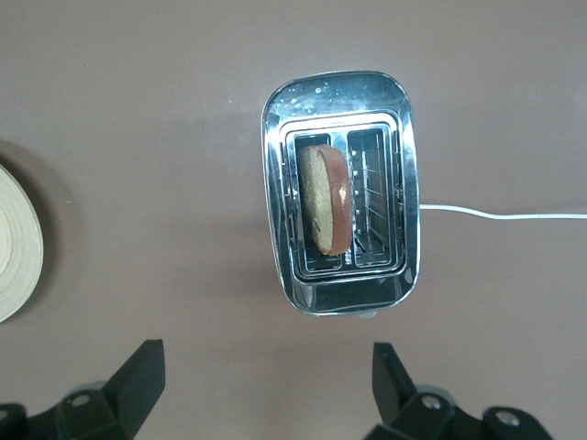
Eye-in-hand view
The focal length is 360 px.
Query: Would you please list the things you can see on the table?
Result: I can see a shiny metal toaster with a white cord, a piece of bread in it, and part of a round white object at the left edge.
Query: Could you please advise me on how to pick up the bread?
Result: Please grip the bread gently by its two flat sides where it sticks up and lift it straight up, without squashing it or touching the toaster's metal.
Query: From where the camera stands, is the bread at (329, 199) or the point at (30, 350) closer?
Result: bread at (329, 199)
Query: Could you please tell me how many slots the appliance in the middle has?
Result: It has two slots.
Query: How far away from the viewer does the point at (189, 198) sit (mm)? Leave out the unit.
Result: 538
